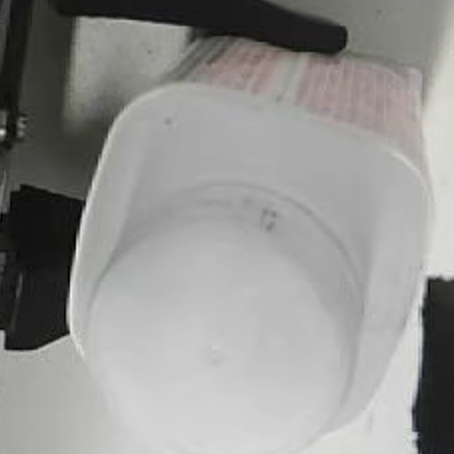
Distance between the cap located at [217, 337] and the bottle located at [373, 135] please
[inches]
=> 1.7 inches
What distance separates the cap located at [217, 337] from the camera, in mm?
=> 135 millimetres
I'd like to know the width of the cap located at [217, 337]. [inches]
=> 1.4 inches
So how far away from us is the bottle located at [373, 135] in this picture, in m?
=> 0.158 metres
